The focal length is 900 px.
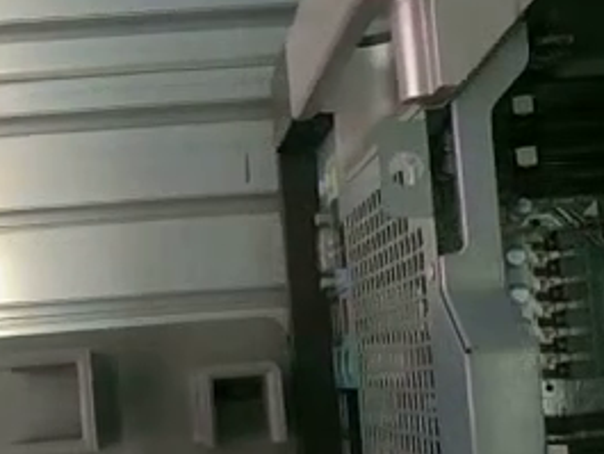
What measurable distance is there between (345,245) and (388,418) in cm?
7.0

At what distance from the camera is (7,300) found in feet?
1.180

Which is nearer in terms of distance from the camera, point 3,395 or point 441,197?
point 441,197

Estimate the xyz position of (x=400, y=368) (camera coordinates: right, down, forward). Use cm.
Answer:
(2.9, 4.2, 27.0)

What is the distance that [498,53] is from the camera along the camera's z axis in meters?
0.240

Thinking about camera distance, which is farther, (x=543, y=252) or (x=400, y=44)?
(x=543, y=252)

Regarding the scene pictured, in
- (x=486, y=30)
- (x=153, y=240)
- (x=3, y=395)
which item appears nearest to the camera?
(x=486, y=30)

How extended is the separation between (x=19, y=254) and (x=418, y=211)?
0.196 meters

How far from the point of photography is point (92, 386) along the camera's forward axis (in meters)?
0.316

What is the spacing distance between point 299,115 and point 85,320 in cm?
12.2

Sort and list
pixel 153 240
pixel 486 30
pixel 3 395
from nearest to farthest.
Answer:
1. pixel 486 30
2. pixel 3 395
3. pixel 153 240

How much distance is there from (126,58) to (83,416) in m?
0.156

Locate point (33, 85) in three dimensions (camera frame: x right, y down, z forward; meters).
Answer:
(-0.113, -0.059, 0.377)

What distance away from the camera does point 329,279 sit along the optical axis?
352mm

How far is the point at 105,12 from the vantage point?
38.7 centimetres

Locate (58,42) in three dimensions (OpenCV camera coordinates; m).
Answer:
(-0.103, -0.078, 0.382)

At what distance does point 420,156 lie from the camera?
0.769 ft

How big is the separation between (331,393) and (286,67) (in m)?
0.126

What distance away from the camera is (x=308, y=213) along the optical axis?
0.365 m

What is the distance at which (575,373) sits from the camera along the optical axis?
14.54 inches

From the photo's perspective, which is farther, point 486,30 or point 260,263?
point 260,263

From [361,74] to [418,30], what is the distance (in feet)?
0.207

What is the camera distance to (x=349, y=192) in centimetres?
31.9
